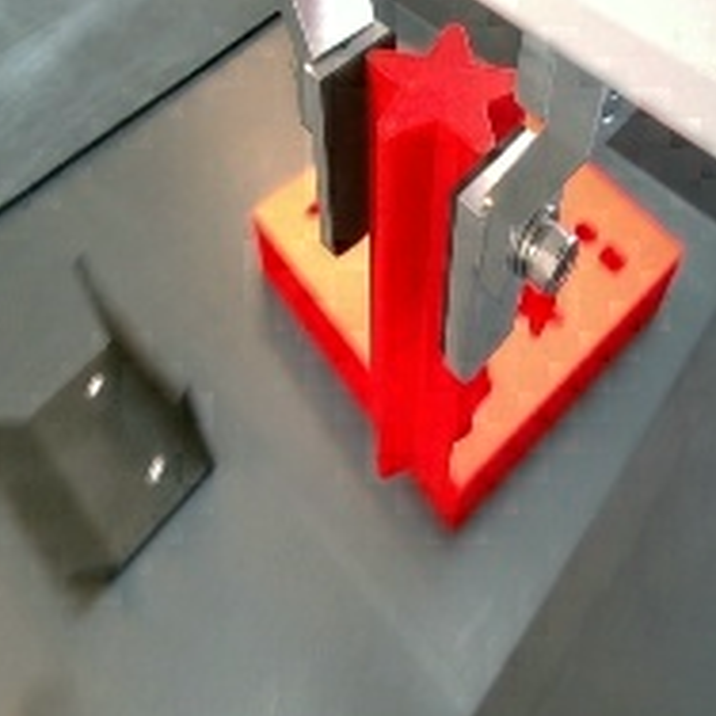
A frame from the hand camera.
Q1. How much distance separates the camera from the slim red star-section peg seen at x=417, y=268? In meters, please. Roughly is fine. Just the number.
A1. 0.14

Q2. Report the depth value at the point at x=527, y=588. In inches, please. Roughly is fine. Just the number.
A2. 15

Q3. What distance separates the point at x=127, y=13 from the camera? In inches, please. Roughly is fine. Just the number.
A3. 23

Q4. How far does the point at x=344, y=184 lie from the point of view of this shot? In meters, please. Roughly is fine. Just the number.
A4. 0.15

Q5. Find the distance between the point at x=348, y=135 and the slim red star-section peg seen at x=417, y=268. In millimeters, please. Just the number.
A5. 28

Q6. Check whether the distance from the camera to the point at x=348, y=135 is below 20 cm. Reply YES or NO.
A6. YES

